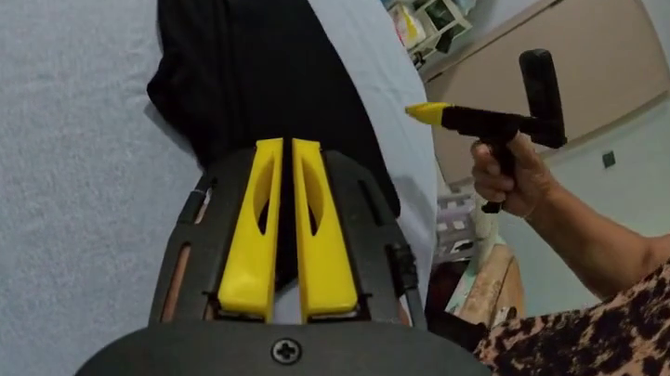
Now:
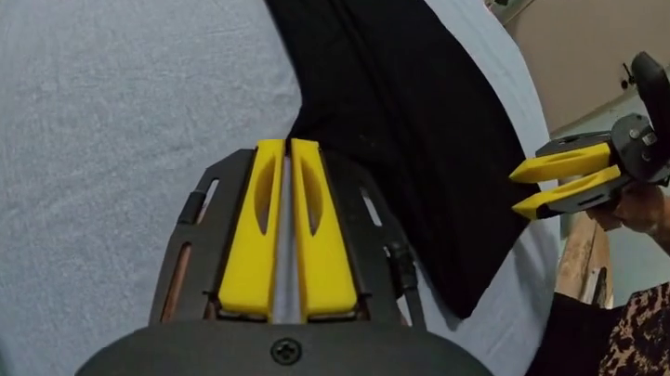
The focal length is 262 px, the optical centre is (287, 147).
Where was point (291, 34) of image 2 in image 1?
[163, 13]
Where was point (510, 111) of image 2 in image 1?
[385, 124]
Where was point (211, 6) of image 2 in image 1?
out of view
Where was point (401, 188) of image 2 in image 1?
[211, 146]
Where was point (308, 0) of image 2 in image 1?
out of view
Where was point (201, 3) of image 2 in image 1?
out of view
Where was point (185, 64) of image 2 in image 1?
[73, 21]
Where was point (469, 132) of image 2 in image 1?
[312, 122]
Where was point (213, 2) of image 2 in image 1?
out of view
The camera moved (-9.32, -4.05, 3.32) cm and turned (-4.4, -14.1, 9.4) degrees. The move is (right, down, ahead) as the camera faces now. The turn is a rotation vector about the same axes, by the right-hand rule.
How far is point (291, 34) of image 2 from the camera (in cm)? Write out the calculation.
Same point in image 1: (163, 13)
Lens distortion: too large to triangulate
Depth ≈ 21.4 cm
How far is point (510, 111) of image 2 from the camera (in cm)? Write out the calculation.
Same point in image 1: (385, 124)
Lens distortion: too large to triangulate
Depth ≈ 28.8 cm
